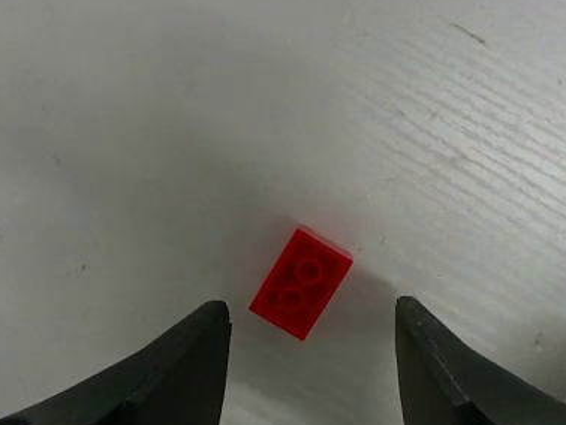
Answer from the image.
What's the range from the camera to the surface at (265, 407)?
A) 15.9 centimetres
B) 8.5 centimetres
A
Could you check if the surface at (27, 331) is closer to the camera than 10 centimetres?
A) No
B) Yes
A
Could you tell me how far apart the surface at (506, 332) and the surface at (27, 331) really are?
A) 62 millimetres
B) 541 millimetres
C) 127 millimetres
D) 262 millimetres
C
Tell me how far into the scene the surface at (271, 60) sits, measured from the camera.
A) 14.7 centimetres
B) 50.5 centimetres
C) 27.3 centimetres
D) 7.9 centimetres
A
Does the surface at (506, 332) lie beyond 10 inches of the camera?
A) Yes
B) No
B
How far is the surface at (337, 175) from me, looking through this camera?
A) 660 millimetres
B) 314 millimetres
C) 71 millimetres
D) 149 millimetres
D
